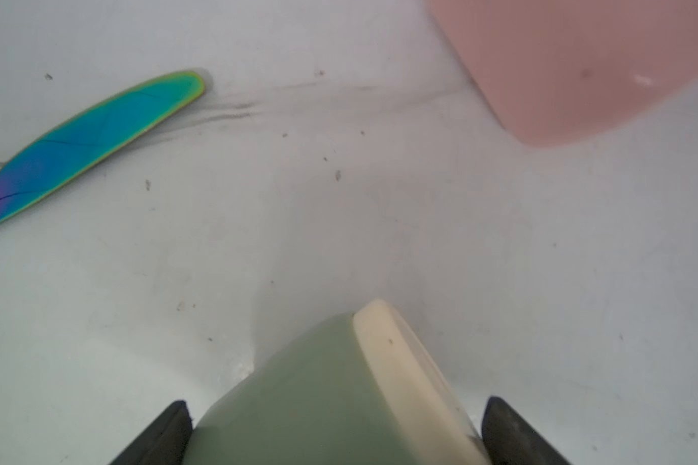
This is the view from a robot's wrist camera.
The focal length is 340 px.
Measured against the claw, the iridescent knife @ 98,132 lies left.
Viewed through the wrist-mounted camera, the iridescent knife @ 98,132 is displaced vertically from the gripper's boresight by 60 millimetres up.
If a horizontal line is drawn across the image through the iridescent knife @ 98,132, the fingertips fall below it.
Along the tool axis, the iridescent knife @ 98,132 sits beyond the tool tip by 59 millimetres.
